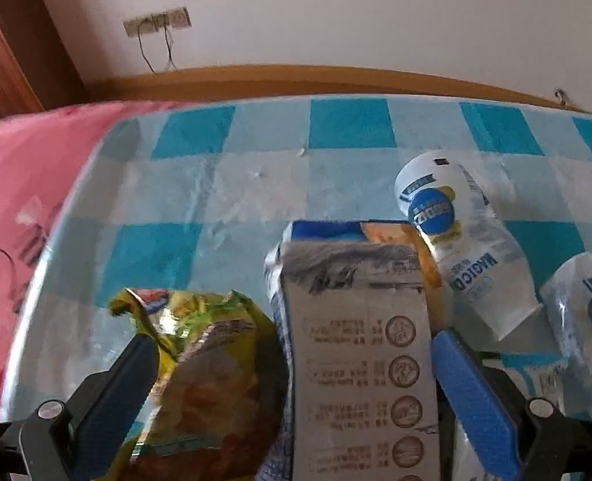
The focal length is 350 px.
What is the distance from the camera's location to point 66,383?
14.3cm

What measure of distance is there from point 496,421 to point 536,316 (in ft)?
0.35

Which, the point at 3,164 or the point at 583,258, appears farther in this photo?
the point at 3,164

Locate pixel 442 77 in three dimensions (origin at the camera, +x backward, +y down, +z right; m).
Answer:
(-1.139, -0.613, 0.552)

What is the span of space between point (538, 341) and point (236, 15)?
138.3cm

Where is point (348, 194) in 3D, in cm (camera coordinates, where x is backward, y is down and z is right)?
(-19.3, -2.6, 2.9)

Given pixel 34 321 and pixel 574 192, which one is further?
pixel 574 192

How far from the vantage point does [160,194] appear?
0.21 metres

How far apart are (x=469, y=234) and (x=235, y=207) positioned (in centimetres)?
12.4

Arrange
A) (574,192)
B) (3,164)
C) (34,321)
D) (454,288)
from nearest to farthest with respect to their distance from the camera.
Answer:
1. (454,288)
2. (34,321)
3. (574,192)
4. (3,164)

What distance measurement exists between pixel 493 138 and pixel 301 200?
0.477 ft

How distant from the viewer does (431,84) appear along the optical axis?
1.18m

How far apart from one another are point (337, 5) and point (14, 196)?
3.701 feet

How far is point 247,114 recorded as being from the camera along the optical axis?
0.804ft

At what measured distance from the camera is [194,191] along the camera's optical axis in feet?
0.68

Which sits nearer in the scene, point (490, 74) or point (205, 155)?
point (205, 155)

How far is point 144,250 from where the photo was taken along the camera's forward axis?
18.6cm

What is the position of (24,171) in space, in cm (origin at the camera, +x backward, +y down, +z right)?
(-43.6, -11.1, -43.9)

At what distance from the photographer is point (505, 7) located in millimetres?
831

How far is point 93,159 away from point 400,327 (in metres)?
0.24

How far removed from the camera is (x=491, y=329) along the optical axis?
4.93 inches

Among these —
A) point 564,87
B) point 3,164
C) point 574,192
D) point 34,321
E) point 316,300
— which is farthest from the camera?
point 564,87

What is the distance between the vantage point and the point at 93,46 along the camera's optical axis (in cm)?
132.4
